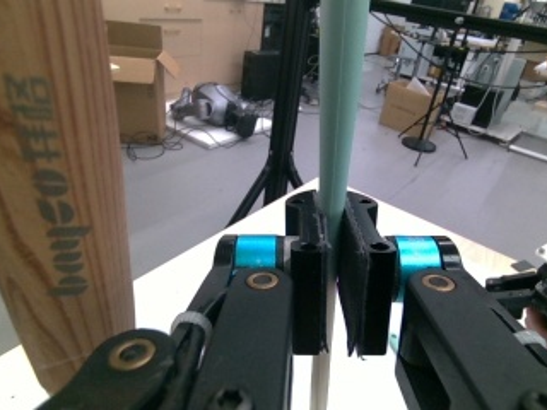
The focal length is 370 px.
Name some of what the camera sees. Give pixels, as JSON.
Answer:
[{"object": "wooden handle", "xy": [33, 171]}]

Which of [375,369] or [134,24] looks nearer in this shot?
[375,369]

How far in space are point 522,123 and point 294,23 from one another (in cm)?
341.9

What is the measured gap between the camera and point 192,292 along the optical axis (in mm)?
515

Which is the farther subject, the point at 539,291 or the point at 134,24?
the point at 134,24

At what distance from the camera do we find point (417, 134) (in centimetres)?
299.5

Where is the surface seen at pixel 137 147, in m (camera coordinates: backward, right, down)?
(-2.306, -0.825, -0.350)

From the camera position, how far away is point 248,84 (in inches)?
127.80

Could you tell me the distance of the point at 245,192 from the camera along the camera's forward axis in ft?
6.593

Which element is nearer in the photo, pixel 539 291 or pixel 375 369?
pixel 539 291

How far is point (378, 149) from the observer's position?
9.049ft

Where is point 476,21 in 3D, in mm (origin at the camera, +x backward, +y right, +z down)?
(-1009, 572, -519)

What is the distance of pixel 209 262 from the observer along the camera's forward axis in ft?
1.894

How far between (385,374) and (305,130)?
2.611m

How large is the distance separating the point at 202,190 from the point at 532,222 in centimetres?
187.7

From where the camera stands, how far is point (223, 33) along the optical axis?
3108mm

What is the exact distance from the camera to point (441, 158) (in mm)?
2741

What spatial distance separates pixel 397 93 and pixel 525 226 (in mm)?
1546
